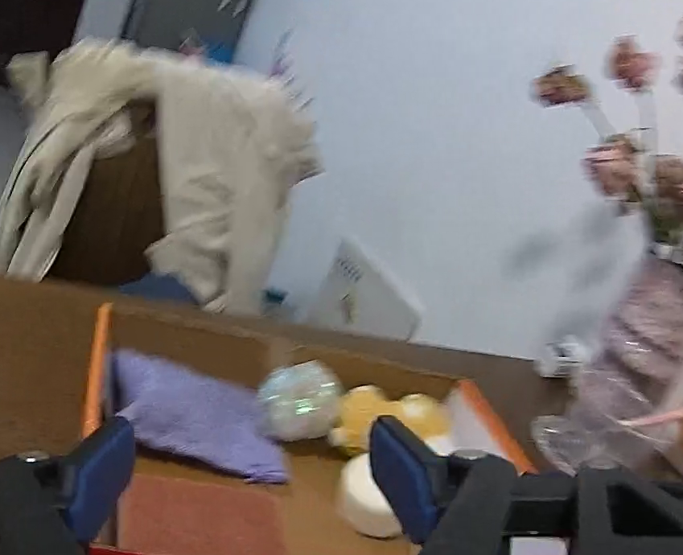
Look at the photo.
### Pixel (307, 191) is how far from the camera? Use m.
The camera is 1.924 m from pixel (307, 191).

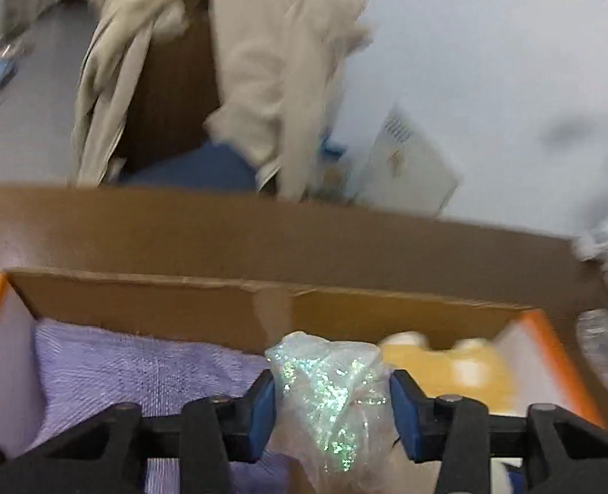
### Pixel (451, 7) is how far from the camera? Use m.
The camera is 1.048 m from pixel (451, 7).

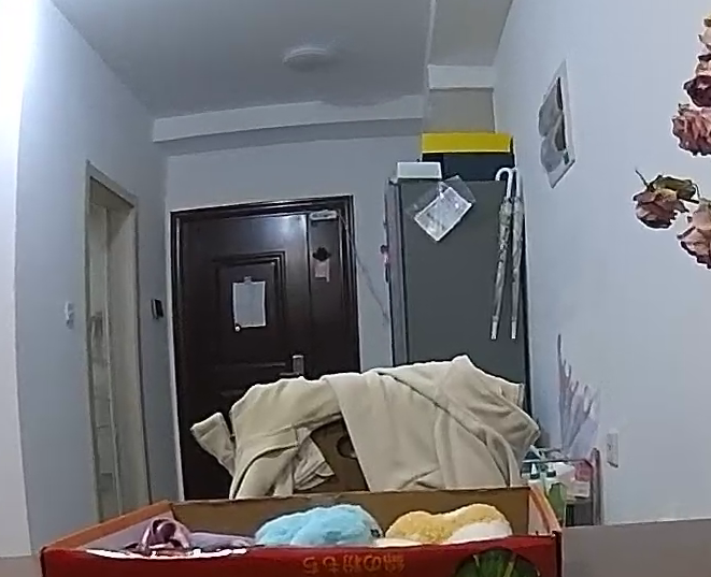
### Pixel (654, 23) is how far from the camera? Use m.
The camera is 1.593 m from pixel (654, 23).

